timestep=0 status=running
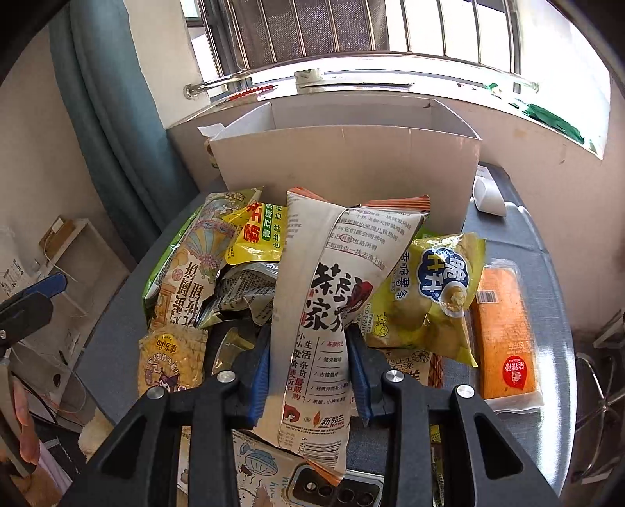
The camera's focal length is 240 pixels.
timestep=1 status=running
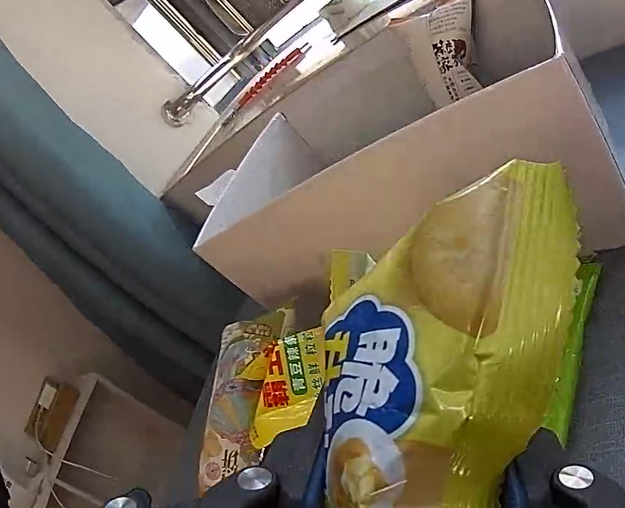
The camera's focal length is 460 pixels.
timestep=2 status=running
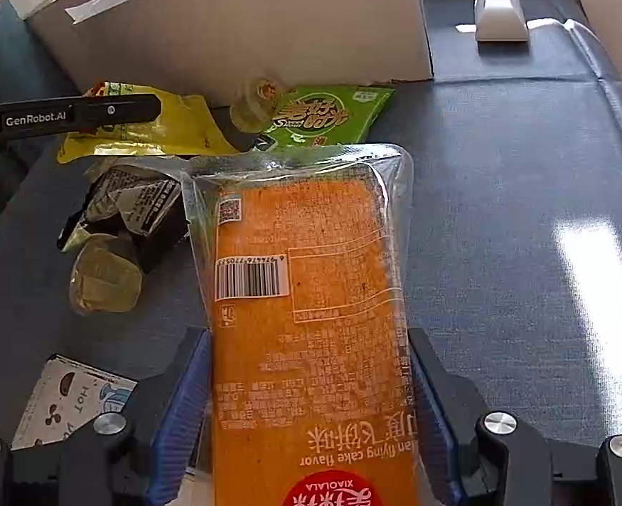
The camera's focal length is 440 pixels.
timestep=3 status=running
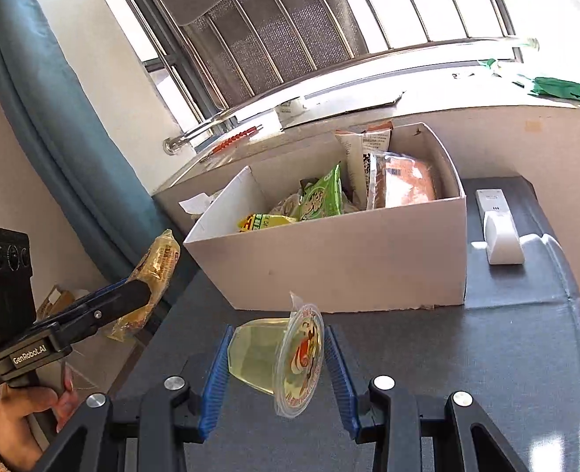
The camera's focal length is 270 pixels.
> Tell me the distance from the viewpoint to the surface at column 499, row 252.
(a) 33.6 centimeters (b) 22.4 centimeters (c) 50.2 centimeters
(b) 22.4 centimeters
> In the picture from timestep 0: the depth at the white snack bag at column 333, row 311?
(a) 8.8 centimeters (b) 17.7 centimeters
(a) 8.8 centimeters
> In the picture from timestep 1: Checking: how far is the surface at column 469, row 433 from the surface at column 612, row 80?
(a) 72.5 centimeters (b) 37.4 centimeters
(b) 37.4 centimeters
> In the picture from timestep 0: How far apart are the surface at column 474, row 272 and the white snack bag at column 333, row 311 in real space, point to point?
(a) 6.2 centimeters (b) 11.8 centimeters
(b) 11.8 centimeters
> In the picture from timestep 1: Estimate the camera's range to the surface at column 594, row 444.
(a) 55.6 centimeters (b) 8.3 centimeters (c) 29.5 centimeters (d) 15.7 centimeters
(d) 15.7 centimeters
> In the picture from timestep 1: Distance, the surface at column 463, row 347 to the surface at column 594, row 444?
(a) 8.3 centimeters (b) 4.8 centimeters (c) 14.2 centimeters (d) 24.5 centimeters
(c) 14.2 centimeters
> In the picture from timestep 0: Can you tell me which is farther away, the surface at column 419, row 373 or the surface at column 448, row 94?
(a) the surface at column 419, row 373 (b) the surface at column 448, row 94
(b) the surface at column 448, row 94
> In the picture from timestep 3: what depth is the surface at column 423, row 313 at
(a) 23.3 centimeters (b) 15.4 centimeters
(a) 23.3 centimeters
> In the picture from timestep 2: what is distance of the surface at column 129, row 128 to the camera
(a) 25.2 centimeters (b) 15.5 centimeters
(a) 25.2 centimeters
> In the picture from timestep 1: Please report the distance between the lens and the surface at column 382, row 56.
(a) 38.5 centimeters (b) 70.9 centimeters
(a) 38.5 centimeters
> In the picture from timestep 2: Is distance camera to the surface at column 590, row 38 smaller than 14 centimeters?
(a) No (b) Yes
(a) No
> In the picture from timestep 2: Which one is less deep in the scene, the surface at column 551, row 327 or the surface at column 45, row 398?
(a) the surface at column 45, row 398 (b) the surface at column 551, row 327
(b) the surface at column 551, row 327
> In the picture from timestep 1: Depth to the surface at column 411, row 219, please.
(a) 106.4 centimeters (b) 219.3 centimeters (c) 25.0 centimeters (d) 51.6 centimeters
(c) 25.0 centimeters
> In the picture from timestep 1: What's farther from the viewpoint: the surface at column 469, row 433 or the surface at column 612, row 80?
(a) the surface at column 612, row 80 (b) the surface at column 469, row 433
(a) the surface at column 612, row 80
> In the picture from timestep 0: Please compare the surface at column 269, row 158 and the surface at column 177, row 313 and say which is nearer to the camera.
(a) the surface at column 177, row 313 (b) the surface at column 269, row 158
(a) the surface at column 177, row 313
